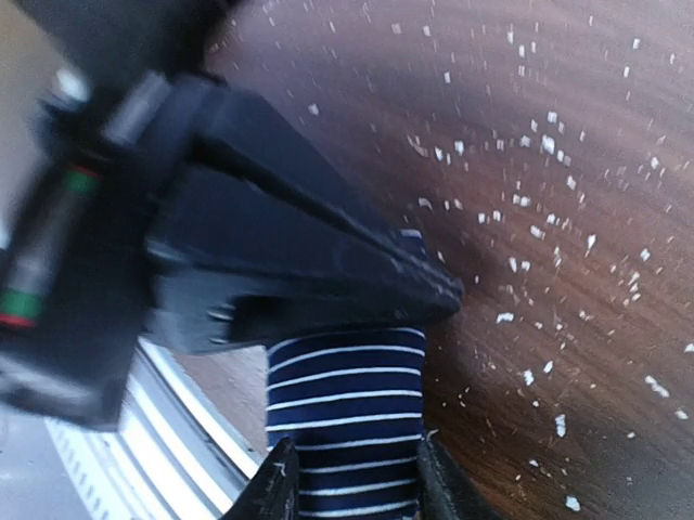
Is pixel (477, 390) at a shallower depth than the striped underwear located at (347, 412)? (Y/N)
N
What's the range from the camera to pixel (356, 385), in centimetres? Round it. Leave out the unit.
10
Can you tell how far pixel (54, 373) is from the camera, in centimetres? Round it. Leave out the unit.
4
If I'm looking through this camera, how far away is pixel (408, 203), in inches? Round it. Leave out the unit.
6
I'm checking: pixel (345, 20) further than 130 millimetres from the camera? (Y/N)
Y
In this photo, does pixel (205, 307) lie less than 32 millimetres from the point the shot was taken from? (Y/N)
N
